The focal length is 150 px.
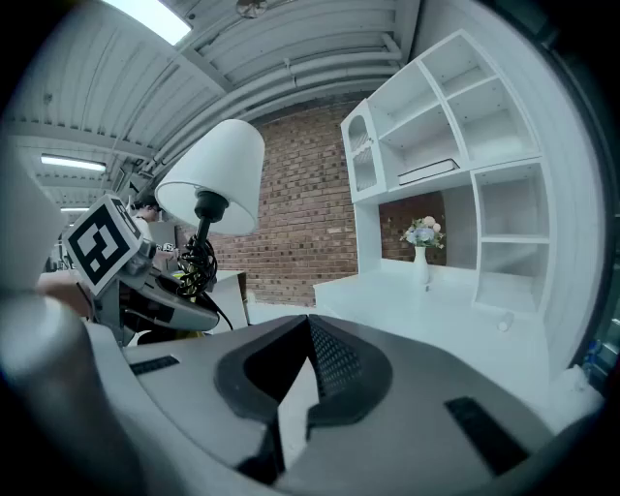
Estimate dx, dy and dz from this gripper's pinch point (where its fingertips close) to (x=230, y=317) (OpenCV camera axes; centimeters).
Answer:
(-82.6, 67.6, 119.8)

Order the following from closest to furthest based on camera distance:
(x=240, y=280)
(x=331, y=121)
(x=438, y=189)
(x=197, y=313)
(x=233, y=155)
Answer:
(x=197, y=313), (x=233, y=155), (x=438, y=189), (x=331, y=121), (x=240, y=280)

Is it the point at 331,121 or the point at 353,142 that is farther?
the point at 331,121

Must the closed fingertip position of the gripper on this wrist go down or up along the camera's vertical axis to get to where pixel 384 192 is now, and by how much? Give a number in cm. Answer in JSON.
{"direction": "up", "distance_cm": 34.1}

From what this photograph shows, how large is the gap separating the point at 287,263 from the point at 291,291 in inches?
11.27

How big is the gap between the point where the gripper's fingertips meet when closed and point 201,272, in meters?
0.148

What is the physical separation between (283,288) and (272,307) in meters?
0.274

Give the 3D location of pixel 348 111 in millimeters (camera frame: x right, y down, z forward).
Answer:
(354, -1295, 1094)

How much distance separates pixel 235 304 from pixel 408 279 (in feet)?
5.131

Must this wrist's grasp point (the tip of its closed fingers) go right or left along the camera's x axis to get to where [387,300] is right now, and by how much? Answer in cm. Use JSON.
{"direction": "right", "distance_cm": 33.6}

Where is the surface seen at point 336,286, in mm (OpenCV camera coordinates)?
(147, 234, 832)

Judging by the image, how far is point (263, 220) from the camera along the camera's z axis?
1404 mm

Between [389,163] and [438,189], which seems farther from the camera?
[389,163]

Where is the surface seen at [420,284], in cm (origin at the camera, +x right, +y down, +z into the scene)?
(57.9, 20.2, 65.8)

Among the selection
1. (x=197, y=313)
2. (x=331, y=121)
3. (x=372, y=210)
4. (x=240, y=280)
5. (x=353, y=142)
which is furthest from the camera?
(x=240, y=280)

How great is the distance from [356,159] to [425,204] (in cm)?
72.7

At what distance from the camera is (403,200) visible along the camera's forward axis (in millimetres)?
1077

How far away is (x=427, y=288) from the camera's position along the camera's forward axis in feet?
1.887

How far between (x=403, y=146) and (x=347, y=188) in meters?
0.552

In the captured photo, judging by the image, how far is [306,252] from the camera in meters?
1.329

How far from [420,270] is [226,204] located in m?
0.862

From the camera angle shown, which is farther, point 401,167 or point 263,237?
point 263,237

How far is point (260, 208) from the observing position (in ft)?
4.609

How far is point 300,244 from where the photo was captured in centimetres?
133.6

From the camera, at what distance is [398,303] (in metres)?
0.533

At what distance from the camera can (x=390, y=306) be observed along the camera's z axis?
1.723 feet

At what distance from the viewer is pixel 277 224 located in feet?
4.500
